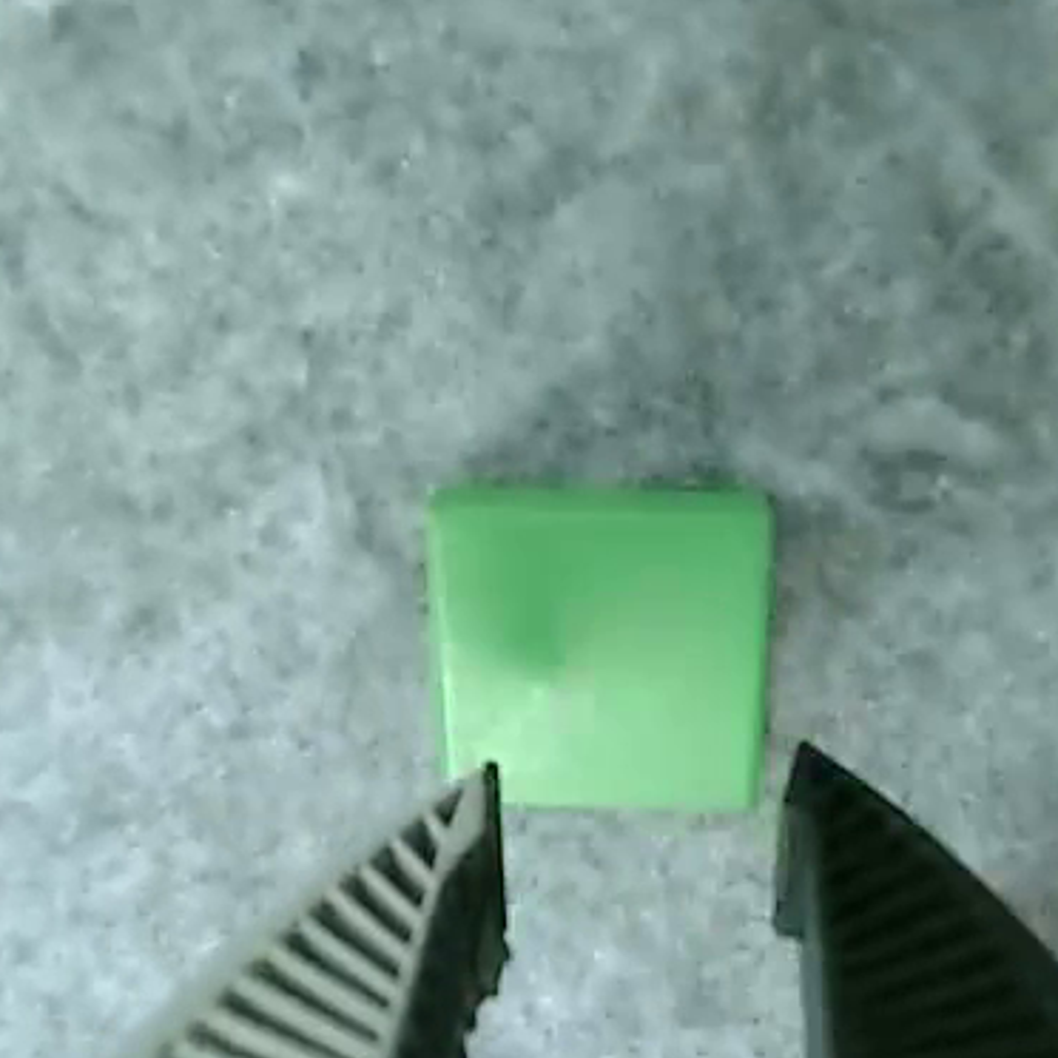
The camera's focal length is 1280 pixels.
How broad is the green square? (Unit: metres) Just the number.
0.036
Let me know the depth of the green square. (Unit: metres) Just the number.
0.137
